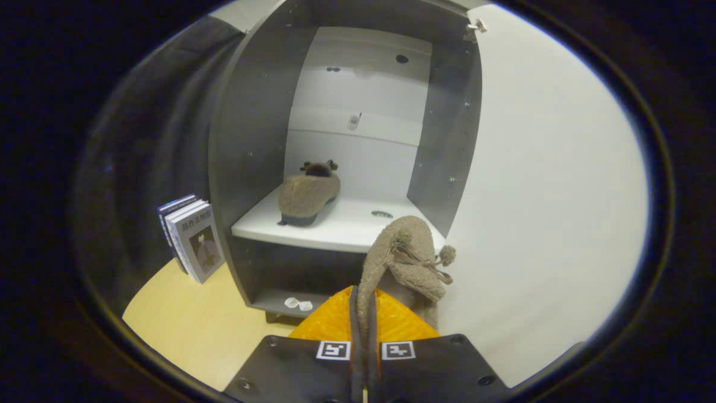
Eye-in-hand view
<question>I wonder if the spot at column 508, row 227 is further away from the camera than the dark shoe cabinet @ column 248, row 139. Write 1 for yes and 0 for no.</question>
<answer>0</answer>
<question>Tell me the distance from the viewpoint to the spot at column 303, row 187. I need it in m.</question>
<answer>0.264 m</answer>
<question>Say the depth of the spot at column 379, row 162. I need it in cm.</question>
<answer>50.9 cm</answer>
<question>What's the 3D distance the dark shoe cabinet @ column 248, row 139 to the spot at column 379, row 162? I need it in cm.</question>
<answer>33.7 cm</answer>
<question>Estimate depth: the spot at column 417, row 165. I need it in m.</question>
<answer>0.488 m</answer>
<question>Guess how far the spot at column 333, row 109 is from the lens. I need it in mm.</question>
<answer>458 mm</answer>
